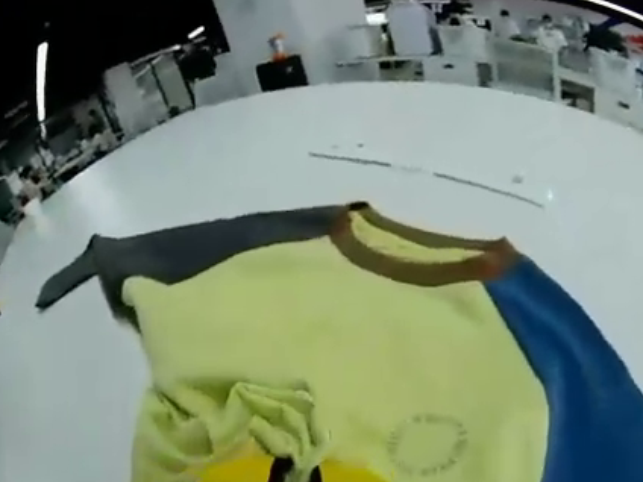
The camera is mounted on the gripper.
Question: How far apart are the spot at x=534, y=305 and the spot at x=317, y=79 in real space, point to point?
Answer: About 112.7 in.

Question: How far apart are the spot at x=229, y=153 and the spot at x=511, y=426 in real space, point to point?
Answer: About 21.9 in.

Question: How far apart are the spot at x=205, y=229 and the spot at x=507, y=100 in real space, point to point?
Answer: About 26.1 in.

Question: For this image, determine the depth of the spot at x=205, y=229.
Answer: About 12.3 in.

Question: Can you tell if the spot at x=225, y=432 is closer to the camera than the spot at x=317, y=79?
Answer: Yes.

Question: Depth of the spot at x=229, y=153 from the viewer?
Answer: About 21.5 in.

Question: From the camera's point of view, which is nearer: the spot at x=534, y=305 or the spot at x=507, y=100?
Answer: The spot at x=534, y=305.

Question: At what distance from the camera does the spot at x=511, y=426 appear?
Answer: About 3.9 in.

